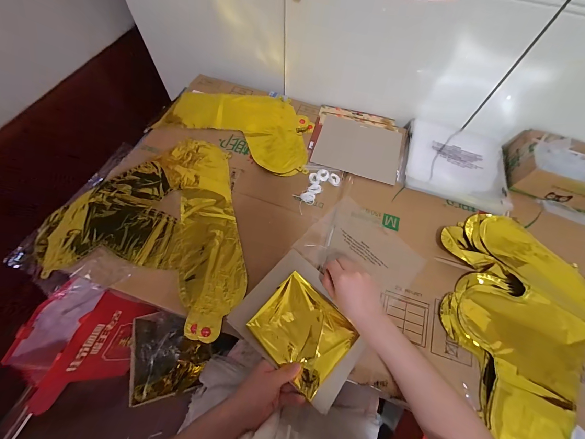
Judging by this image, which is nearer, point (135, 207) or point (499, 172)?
point (135, 207)

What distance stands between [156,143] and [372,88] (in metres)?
0.554

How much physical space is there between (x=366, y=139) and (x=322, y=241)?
0.942ft

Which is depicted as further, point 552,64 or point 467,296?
point 552,64

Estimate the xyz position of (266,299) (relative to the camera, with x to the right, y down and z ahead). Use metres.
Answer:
(-0.042, 0.131, 0.411)

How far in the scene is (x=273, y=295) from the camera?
41.7cm

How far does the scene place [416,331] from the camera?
0.426 m

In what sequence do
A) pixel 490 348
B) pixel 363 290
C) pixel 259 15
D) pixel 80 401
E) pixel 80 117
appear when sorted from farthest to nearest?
pixel 80 401 → pixel 80 117 → pixel 259 15 → pixel 490 348 → pixel 363 290

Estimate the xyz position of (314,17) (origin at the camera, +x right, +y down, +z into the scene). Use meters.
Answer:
(0.047, -0.434, 0.542)

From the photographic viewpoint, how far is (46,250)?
0.476 m

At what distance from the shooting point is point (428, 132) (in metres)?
0.654

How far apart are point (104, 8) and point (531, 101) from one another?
1340 mm

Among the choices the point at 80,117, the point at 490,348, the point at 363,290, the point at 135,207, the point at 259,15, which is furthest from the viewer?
the point at 80,117

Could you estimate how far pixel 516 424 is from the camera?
0.372 meters

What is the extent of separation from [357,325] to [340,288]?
6.8 centimetres

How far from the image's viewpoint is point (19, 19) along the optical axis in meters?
0.627

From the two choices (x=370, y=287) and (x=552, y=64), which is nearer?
(x=370, y=287)

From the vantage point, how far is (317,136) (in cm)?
61.1

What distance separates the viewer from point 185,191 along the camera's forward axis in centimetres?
52.7

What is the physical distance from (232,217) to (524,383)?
55.2 cm

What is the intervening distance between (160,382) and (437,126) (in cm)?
109.8

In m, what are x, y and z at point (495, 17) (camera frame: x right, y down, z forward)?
(0.374, -0.372, 0.463)

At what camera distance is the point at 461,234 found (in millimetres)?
504
